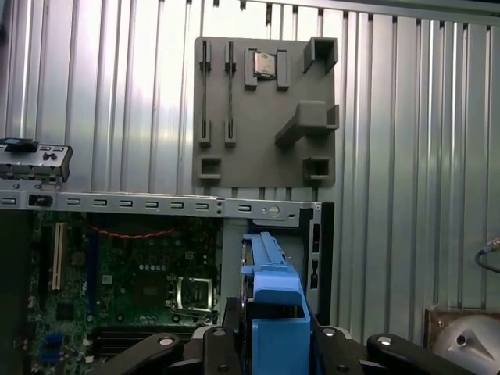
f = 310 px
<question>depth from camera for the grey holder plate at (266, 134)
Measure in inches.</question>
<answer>The camera sees the grey holder plate at (266, 134) at a depth of 17.7 inches.</answer>
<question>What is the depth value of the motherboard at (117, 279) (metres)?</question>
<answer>Looking through the camera, the motherboard at (117, 279) is about 0.415 metres away.</answer>
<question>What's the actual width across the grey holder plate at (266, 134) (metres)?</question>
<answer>The physical width of the grey holder plate at (266, 134) comes out to 0.201 metres.</answer>
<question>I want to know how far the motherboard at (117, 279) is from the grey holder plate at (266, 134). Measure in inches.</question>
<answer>Measured point to point, the motherboard at (117, 279) and the grey holder plate at (266, 134) are 11.3 inches apart.</answer>
